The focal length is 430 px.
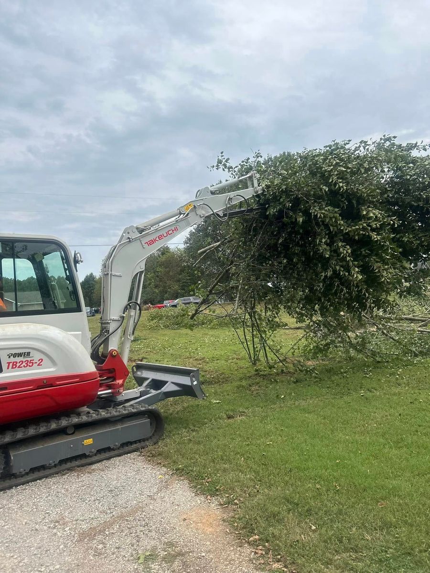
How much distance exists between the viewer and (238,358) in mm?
12461

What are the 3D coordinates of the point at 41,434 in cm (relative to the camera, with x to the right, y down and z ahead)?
(-203, 173, 508)

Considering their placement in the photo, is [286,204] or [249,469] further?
[286,204]

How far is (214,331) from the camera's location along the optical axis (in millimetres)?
20094

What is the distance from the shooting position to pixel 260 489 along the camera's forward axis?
4367mm

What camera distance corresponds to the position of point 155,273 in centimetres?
5209

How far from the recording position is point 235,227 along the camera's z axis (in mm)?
9070

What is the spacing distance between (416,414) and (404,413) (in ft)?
0.51

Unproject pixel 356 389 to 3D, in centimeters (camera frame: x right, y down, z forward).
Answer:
(261, 191, 803)

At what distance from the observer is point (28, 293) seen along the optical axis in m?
5.25

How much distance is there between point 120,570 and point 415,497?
2.66 m

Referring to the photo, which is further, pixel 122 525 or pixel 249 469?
pixel 249 469

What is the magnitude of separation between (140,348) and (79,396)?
10435mm

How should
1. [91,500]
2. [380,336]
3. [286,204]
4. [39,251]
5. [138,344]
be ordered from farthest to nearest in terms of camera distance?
[138,344]
[380,336]
[286,204]
[39,251]
[91,500]

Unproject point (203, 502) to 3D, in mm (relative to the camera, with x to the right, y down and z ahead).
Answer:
(-110, 2120, 4262)

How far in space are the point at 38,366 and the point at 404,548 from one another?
4.00m

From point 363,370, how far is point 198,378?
4.50 metres

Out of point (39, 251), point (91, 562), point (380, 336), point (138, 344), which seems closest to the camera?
point (91, 562)

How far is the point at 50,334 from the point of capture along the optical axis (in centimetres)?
507

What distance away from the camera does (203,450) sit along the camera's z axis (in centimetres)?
548

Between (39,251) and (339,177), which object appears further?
(339,177)

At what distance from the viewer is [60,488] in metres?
4.80

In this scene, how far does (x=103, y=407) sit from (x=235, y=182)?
14.6 feet
